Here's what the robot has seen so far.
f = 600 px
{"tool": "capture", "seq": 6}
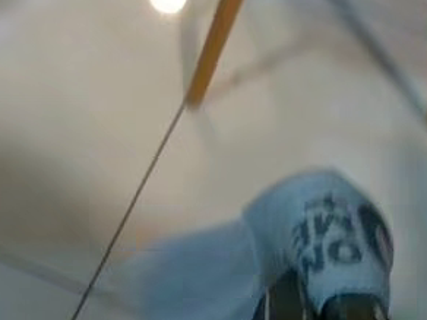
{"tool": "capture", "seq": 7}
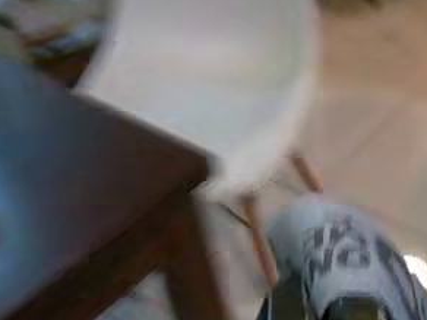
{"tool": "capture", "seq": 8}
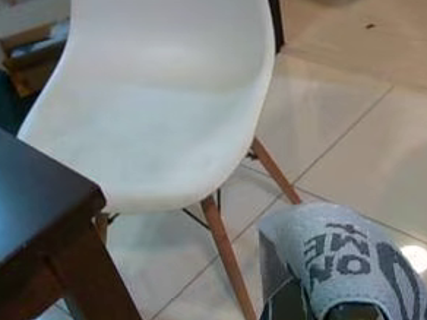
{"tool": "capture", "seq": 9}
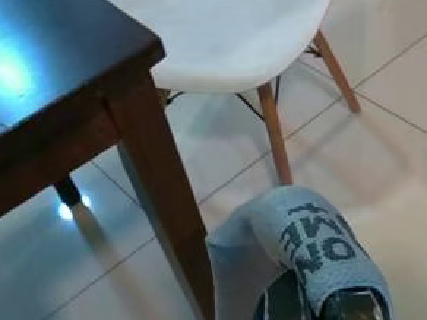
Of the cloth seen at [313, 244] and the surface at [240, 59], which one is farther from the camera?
The surface at [240, 59] is further away.
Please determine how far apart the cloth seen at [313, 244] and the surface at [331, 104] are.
Close to 126.9 centimetres.
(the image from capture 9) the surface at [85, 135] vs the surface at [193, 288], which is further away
The surface at [193, 288], by depth.
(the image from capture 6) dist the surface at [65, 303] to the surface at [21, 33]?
About 41.3 centimetres apart.
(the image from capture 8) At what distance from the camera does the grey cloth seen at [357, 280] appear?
9.1 centimetres, roughly.
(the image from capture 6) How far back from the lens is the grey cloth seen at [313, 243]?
That's 9.7 centimetres.
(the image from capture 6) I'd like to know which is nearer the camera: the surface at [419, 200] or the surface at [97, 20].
Closer: the surface at [419, 200]
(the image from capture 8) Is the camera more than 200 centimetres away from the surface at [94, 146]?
no
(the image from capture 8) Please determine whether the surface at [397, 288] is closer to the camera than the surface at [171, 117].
yes
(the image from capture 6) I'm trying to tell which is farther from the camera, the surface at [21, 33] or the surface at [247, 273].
I think the surface at [21, 33].
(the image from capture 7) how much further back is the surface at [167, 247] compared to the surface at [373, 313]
The surface at [167, 247] is farther by 31.9 centimetres.
